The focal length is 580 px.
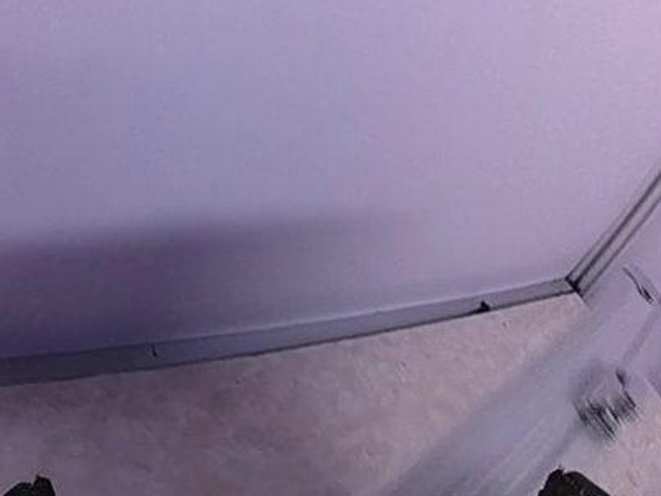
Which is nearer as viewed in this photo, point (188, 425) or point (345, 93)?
point (345, 93)

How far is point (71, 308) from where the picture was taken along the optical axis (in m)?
0.340

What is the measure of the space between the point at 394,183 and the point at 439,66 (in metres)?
0.098

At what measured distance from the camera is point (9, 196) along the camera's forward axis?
0.851 ft

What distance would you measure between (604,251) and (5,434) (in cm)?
75.1

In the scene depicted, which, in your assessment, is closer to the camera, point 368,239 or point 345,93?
point 345,93

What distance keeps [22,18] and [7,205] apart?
10.2 cm

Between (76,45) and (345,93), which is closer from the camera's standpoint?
(76,45)

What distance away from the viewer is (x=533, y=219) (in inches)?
23.12

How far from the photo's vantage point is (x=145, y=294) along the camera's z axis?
1.205 feet

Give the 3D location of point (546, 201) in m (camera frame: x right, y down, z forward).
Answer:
(0.224, -0.046, 0.574)

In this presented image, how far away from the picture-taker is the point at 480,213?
20.41 inches

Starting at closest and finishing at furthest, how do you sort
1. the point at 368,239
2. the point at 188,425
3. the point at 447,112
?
the point at 188,425, the point at 447,112, the point at 368,239

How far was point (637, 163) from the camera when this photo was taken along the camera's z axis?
645 mm

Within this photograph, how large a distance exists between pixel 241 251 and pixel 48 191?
14.5cm

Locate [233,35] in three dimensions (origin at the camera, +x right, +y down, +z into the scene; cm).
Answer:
(-4.6, -10.1, 26.3)

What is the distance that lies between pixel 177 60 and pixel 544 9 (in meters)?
0.254

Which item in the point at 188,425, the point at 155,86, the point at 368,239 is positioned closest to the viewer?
the point at 155,86

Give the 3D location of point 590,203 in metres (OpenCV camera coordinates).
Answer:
(0.312, -0.051, 0.650)

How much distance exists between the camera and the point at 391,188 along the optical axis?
1.380 feet

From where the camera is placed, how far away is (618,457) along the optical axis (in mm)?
521

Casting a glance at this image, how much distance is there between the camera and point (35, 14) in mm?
204

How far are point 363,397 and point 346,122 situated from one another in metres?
0.216
